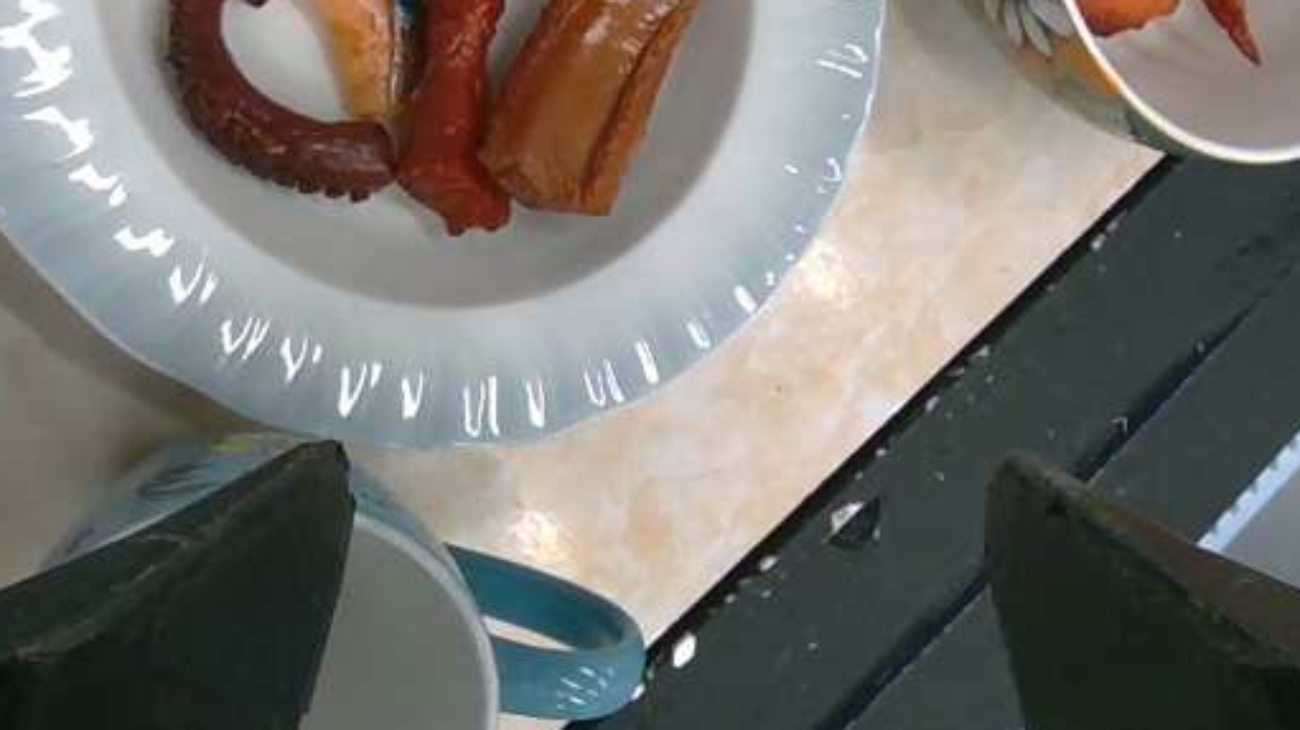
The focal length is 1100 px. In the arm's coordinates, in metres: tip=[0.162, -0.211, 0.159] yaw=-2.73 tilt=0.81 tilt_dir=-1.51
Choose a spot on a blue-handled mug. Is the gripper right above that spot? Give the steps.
Blue-handled mug: at (418, 680)
Where the gripper would land: (493, 367)
Offset right in the image ≈ -0.027 m
Offset up in the image ≈ -0.048 m
Image right, in the arm's axes = (cos(yaw), sin(yaw)) = (cos(-2.73), sin(-2.73)) = (-0.916, -0.400)
Image up, in the arm's axes = (-sin(yaw), cos(yaw)) = (0.400, -0.916)
Move = offset right · image right + offset up · image up = -0.027 · (-0.916, -0.400) + (-0.048) · (0.400, -0.916) = (0.006, 0.055) m
Target = tip + move = (0.162, -0.211) + (0.006, 0.055) = (0.168, -0.156) m
Distance to move = √(0.006² + 0.055²) = 0.055 m
Lined up (within 0.02 m)? 0.055 ≥ 0.02, so no
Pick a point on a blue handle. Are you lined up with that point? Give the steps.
Blue handle: at (573, 682)
Where the gripper would land: (493, 367)
Offset right in the image ≈ 0.005 m
Offset up in the image ≈ -0.057 m
Image right, in the arm's axes = (cos(yaw), sin(yaw)) = (cos(-2.73), sin(-2.73)) = (-0.916, -0.400)
Image up, in the arm's axes = (-sin(yaw), cos(yaw)) = (0.400, -0.916)
Move = offset right · image right + offset up · image up = 0.005 · (-0.916, -0.400) + (-0.057) · (0.400, -0.916) = (-0.027, 0.050) m
Target = tip + move = (0.162, -0.211) + (-0.027, 0.050) = (0.135, -0.161) m
Distance to move = √((-0.027)² + 0.050²) = 0.057 m
Lined up (within 0.02 m)? 0.057 ≥ 0.02, so no
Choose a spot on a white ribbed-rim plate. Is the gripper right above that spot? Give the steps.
White ribbed-rim plate: at (372, 331)
Where the gripper would land: (493, 367)
Offset right in the image ≈ -0.027 m
Offset up in the image ≈ 0.008 m
Image right, in the arm's axes = (cos(yaw), sin(yaw)) = (cos(-2.73), sin(-2.73)) = (-0.916, -0.400)
Image up, in the arm's axes = (-sin(yaw), cos(yaw)) = (0.400, -0.916)
Move = offset right · image right + offset up · image up = -0.027 · (-0.916, -0.400) + 0.008 · (0.400, -0.916) = (0.028, 0.003) m
Target = tip + move = (0.162, -0.211) + (0.028, 0.003) = (0.190, -0.208) m
Distance to move = √(0.028² + 0.003²) = 0.028 m
Lined up (within 0.02 m)? 0.028 ≥ 0.02, so no
